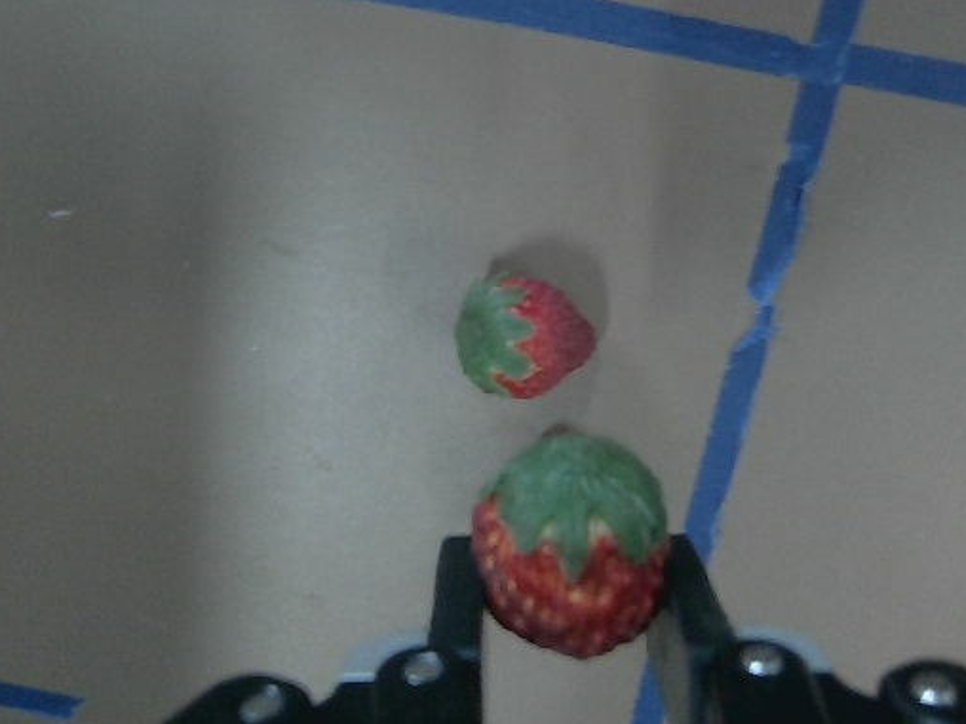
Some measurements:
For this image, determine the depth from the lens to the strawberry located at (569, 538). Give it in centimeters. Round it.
about 14 centimetres

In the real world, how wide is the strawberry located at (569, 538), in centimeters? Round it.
about 3 centimetres

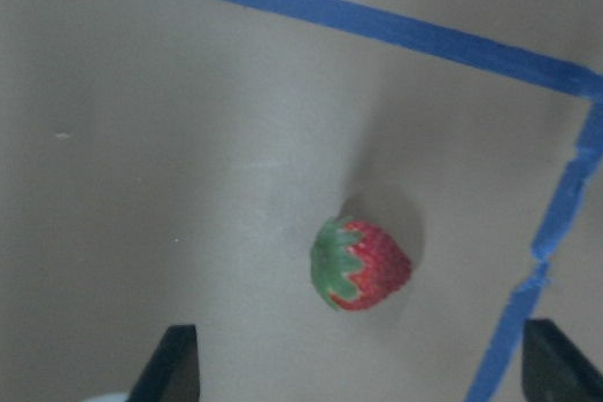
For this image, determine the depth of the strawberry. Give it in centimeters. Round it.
about 17 centimetres

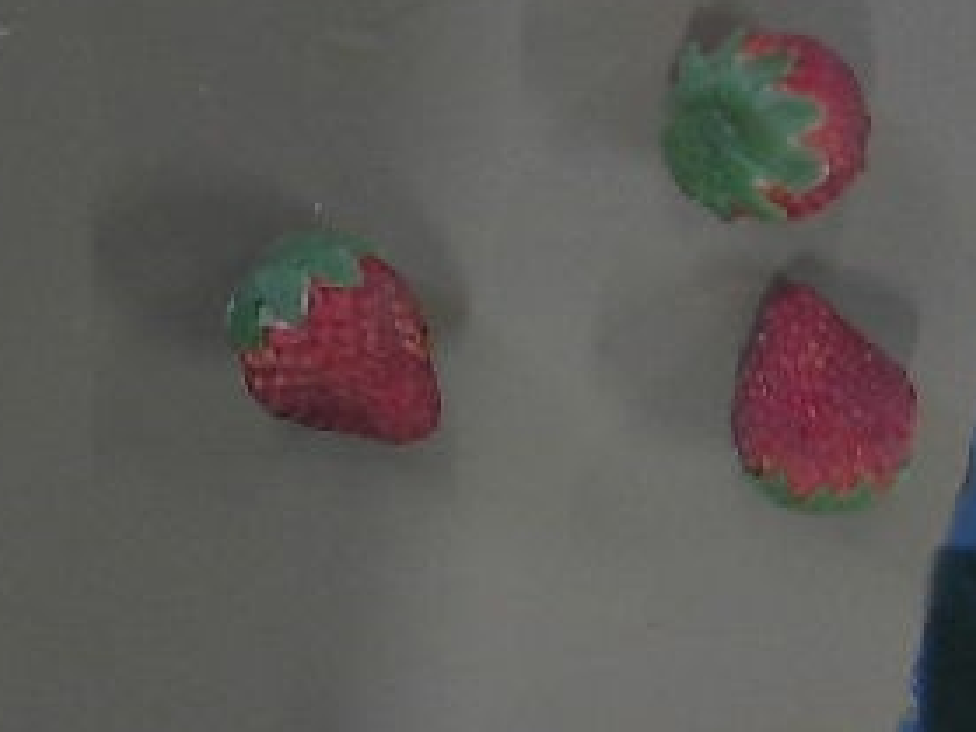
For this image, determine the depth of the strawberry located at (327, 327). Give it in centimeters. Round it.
about 26 centimetres

